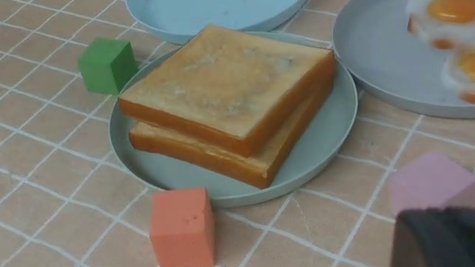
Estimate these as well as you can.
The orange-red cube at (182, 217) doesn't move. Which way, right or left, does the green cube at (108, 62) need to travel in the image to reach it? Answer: right
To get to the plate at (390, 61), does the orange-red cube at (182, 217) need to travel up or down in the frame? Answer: up
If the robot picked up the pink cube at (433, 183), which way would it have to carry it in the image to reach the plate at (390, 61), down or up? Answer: up
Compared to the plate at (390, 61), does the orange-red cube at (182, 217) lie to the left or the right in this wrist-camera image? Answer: left
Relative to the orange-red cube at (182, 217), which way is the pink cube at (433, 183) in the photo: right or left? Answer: right
